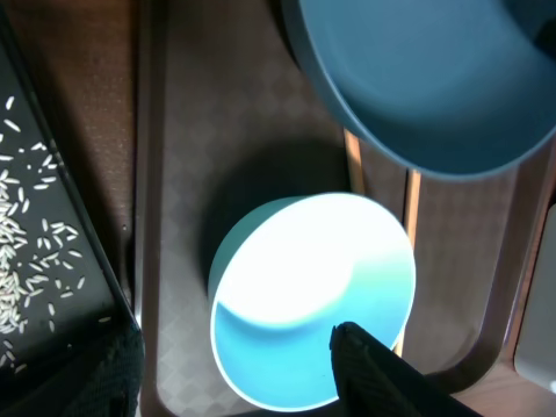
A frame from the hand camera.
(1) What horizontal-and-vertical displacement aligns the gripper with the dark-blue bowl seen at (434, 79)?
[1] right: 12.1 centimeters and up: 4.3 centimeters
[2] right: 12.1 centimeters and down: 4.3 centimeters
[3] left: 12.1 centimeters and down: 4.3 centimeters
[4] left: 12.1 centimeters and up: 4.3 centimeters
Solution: [1]
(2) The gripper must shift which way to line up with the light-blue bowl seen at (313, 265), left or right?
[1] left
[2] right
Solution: [2]
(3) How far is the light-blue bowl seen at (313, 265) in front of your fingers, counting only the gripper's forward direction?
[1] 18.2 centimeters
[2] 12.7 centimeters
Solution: [2]
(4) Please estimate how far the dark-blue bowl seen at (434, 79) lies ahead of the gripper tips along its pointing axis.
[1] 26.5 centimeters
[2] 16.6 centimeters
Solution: [2]
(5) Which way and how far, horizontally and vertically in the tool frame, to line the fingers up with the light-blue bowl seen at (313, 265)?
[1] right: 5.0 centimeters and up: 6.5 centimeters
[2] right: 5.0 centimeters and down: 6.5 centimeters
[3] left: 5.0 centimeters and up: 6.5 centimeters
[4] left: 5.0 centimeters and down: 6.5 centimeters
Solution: [2]
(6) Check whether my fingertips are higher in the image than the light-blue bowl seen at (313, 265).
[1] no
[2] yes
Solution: [1]
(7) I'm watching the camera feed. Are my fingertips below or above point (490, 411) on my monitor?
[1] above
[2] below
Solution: [1]
